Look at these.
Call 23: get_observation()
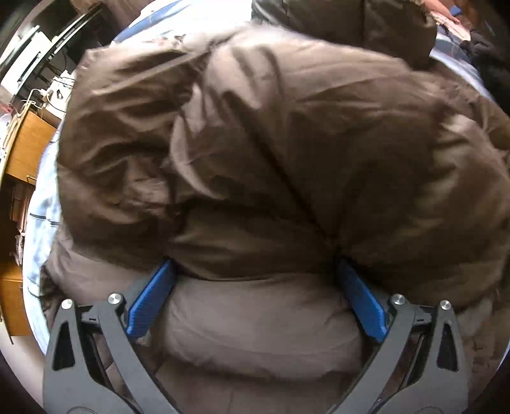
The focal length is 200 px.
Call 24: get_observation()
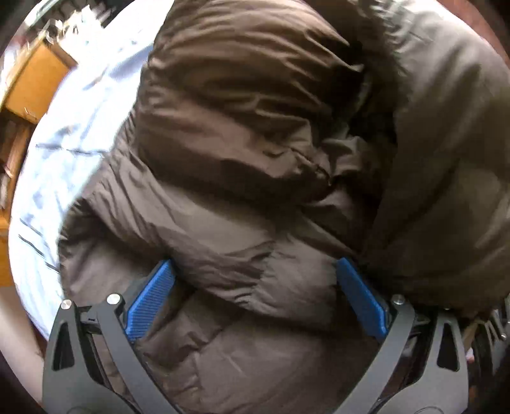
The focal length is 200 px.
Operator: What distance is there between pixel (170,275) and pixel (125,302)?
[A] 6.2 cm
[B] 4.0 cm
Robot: B
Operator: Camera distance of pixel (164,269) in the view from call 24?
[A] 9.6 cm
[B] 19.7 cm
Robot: A
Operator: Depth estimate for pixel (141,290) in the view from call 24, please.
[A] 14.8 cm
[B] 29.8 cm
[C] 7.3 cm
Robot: C
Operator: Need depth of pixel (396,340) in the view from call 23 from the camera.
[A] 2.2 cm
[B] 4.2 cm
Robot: B
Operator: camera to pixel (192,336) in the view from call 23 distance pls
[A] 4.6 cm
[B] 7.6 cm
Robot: B
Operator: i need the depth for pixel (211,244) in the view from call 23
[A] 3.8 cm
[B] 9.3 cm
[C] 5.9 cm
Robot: B
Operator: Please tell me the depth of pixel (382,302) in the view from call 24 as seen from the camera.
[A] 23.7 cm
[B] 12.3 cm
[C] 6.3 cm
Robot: C
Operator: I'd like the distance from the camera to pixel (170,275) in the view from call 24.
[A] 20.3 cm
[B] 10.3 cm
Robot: B
